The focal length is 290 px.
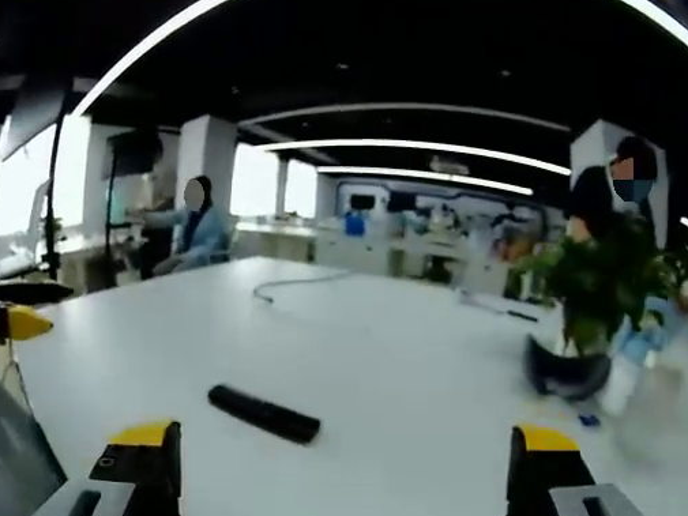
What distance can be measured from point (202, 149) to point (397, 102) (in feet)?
7.981

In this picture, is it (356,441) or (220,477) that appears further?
(356,441)

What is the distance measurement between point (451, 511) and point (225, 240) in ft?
7.676

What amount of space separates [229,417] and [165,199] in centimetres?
255.1

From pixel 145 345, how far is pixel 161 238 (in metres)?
2.138

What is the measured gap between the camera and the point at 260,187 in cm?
482.0

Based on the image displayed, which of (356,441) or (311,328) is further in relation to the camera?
(311,328)

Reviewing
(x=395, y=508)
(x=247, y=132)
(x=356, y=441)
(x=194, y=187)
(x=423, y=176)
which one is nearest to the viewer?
(x=395, y=508)

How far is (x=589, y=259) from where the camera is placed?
362 mm

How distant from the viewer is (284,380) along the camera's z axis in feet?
1.241

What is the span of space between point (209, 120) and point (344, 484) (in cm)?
393.2

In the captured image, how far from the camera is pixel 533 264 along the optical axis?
0.490 meters

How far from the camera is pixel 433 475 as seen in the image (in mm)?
216

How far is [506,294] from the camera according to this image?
89.05 inches

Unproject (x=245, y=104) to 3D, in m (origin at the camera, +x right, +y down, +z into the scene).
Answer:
(-1.232, -1.998, 3.164)

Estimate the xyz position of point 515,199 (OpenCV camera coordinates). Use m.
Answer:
(3.085, -1.127, 4.486)

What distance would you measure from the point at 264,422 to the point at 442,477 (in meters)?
0.200

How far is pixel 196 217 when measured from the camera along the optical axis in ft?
6.742

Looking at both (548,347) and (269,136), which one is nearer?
(548,347)

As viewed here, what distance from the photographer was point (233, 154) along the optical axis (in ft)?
11.916

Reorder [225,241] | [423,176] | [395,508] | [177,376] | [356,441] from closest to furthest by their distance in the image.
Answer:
[395,508], [356,441], [177,376], [225,241], [423,176]

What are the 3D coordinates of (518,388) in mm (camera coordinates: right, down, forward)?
(289, 207, 375)

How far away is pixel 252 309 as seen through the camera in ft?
2.134
